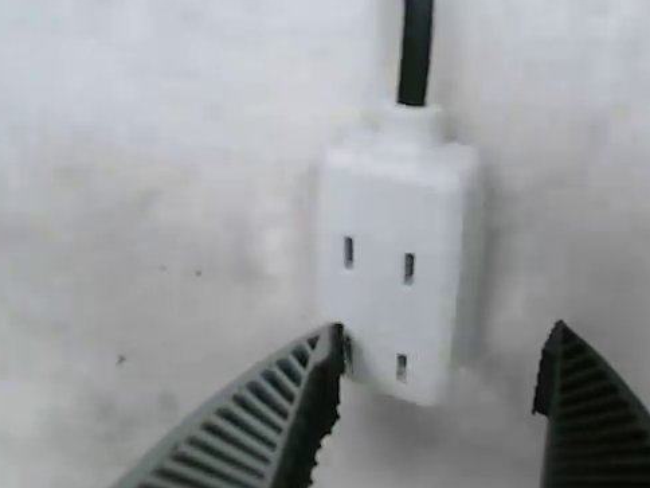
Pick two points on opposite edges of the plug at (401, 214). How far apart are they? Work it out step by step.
True size: about 5.7 cm
Opposite edges: (388, 394), (409, 106)
Size in the image = sqrt((409 - 388)^2 + (394 - 106)^2) = 289 px
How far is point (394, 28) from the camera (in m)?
0.107
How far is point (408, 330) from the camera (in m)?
0.115
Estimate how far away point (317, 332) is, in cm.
11.8
